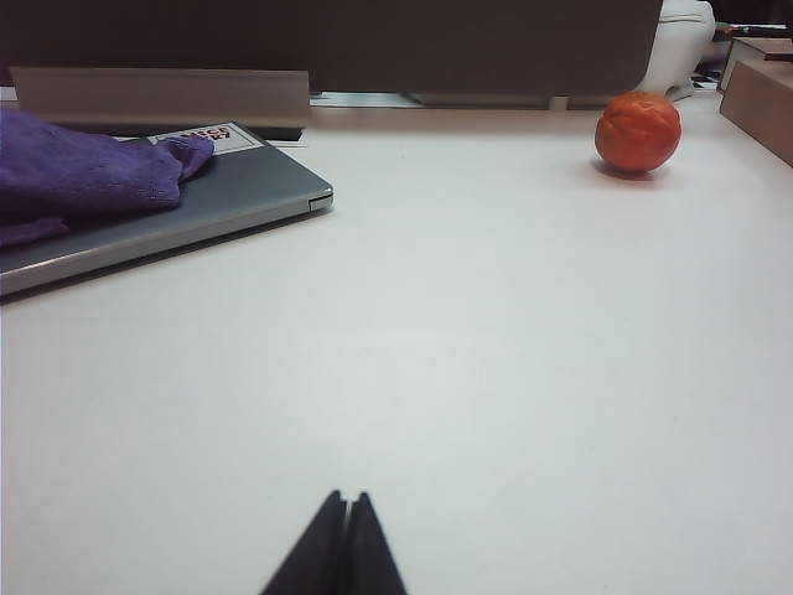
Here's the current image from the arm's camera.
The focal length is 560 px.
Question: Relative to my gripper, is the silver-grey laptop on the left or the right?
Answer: left

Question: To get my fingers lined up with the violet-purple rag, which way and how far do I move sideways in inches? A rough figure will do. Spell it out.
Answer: ten inches to the left

